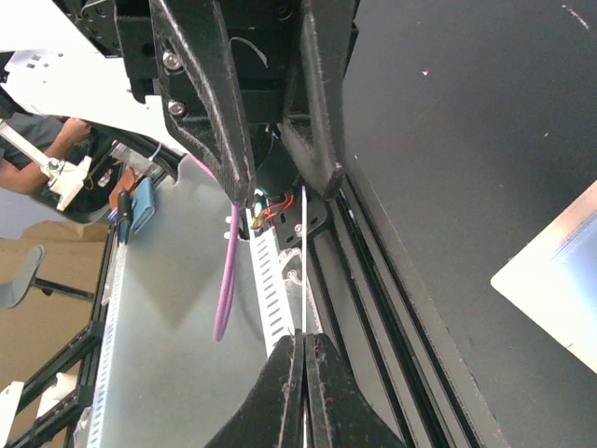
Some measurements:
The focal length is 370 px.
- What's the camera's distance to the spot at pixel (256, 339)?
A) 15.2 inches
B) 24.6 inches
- A
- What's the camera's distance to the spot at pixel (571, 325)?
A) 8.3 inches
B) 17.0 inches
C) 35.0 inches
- A
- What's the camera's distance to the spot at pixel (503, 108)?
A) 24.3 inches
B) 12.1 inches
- B
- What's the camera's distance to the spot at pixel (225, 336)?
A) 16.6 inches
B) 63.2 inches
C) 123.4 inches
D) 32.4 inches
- A
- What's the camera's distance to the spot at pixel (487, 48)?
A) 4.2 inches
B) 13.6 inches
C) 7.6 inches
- B
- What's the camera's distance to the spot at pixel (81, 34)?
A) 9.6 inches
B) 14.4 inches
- A
